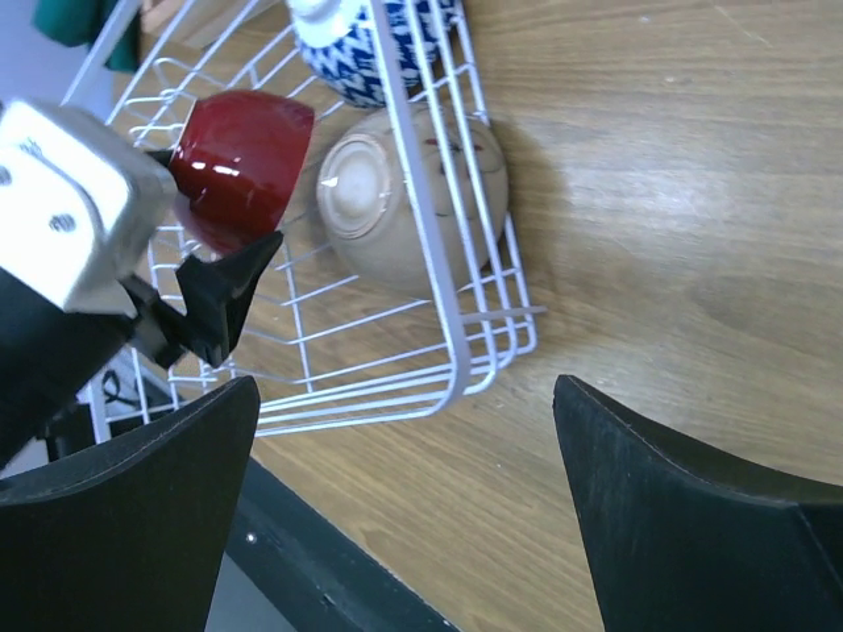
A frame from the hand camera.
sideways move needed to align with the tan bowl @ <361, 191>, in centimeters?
It's 2.5 cm to the left.
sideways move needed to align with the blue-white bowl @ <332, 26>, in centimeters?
It's 4.3 cm to the left.
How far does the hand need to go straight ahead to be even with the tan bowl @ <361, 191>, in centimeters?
The tan bowl @ <361, 191>: 13.5 cm.
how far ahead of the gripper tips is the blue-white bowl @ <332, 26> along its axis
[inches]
8.8 in more.
